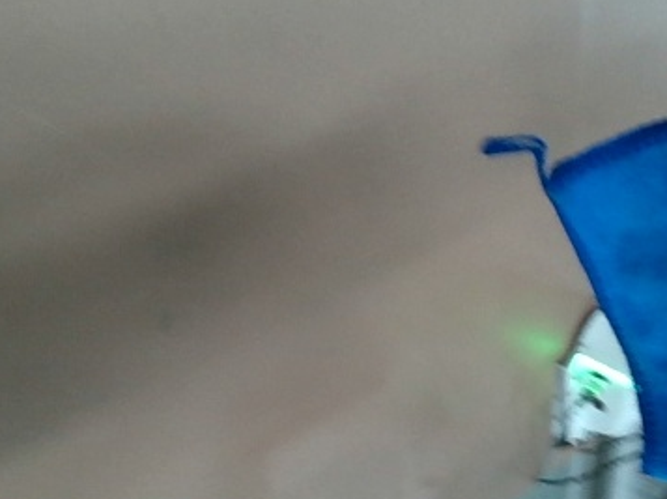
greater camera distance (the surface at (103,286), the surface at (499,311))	surface at (499,311)
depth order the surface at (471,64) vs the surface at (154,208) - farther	surface at (471,64)
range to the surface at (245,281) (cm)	63.7
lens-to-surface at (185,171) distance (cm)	57.5
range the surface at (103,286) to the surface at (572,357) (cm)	74.8
